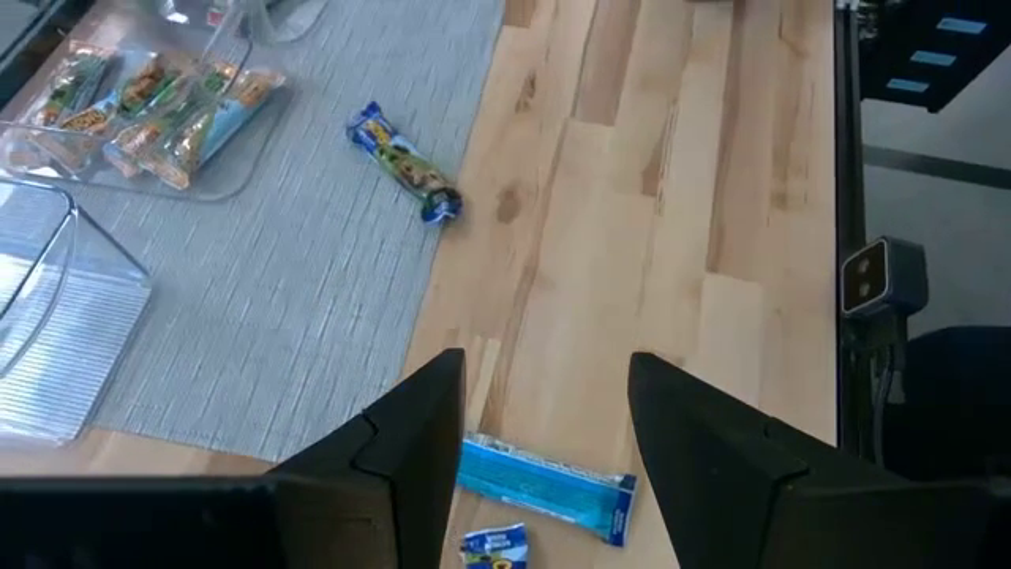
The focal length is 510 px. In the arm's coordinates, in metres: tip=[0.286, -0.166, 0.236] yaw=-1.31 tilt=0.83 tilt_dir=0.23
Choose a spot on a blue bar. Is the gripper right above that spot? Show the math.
Blue bar: at (545, 481)
Going straight down, the gripper lands at: (514, 495)
Error right in the image ≈ 0.019 m
Error up in the image ≈ 0.007 m
Image right, in the arm's axes = (cos(yaw), sin(yaw)) = (cos(-1.31), sin(-1.31)) = (0.258, -0.966)
Image up, in the arm's axes = (-sin(yaw), cos(yaw)) = (0.966, 0.258)
Move = error right × image right + error up × image up = 0.019 × (0.258, -0.966) + 0.007 × (0.966, 0.258) = (0.012, -0.017) m
Target = tip + move = (0.286, -0.166) + (0.012, -0.017) = (0.298, -0.183) m
Length of the move = √(0.012² + (-0.017)²) = 0.021 m
Lined up (within 0.02 m)? 0.021 ≥ 0.02, so no
